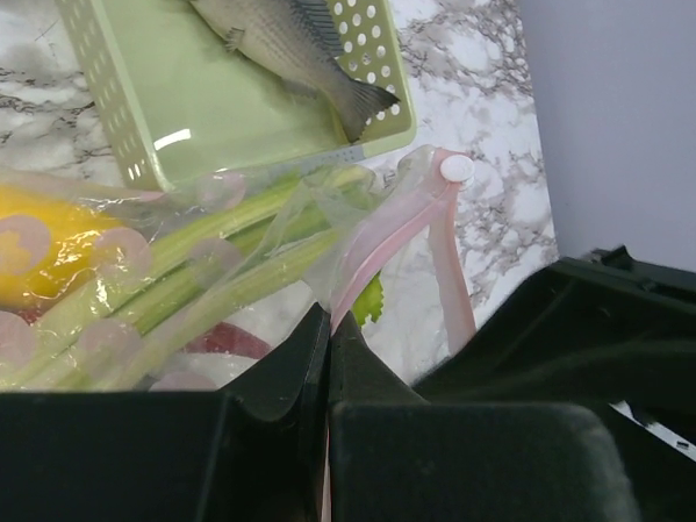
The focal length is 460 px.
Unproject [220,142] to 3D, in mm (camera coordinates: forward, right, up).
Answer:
(336, -95, 88)

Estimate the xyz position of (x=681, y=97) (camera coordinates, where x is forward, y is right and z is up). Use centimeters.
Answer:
(55.4, 41.1, 20.2)

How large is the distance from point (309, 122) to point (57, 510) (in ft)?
1.261

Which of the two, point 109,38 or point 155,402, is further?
point 109,38

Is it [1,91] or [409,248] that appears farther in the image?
[409,248]

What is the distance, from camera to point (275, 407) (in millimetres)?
69

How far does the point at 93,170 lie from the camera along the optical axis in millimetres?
284

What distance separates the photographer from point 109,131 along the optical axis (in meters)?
0.275

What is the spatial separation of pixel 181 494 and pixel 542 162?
0.717 meters

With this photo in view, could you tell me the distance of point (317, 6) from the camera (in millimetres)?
333

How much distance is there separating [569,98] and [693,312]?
2.021 feet

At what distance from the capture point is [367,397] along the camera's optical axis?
0.251ft

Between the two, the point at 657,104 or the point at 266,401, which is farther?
the point at 657,104

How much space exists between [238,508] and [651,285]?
14.7 centimetres

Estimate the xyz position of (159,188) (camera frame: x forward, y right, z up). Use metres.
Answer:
(0.230, -0.095, 0.037)

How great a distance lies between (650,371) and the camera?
0.390 feet

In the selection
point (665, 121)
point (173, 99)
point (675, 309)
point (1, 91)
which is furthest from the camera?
point (665, 121)

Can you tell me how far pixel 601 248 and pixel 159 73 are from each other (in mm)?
632

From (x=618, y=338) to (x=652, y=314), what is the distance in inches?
0.63

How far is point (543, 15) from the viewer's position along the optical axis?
0.632 meters

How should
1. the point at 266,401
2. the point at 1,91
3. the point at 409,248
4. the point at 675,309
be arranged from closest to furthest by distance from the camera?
the point at 266,401 → the point at 675,309 → the point at 1,91 → the point at 409,248

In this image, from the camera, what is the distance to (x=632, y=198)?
2.054 feet

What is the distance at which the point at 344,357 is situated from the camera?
97 mm
